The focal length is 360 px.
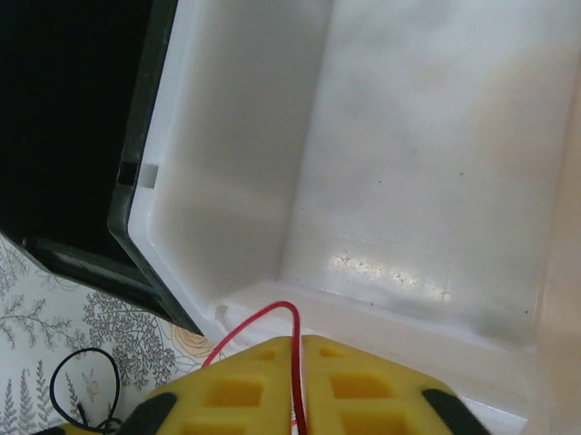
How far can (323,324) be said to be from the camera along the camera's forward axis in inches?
4.59

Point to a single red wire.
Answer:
[295,343]

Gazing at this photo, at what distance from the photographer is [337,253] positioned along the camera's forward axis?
0.15 m

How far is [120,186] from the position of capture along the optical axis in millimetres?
100

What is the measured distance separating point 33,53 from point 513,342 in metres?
0.23

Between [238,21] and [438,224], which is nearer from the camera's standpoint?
[238,21]

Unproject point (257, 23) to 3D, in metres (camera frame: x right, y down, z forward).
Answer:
(-0.012, -0.064, 0.116)

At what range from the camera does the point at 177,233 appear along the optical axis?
10.1cm

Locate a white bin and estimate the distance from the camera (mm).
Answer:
(408, 326), 130 mm

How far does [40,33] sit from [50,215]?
0.09 metres

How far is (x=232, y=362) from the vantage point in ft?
0.25

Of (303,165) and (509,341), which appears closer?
(509,341)

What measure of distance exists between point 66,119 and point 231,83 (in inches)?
4.56

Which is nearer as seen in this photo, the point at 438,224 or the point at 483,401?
the point at 483,401

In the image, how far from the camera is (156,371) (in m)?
0.19

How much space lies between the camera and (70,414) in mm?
216

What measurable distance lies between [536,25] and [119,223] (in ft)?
0.52

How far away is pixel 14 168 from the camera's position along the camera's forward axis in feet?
0.53

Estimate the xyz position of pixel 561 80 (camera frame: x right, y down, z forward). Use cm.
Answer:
(9.3, -4.8, 12.2)
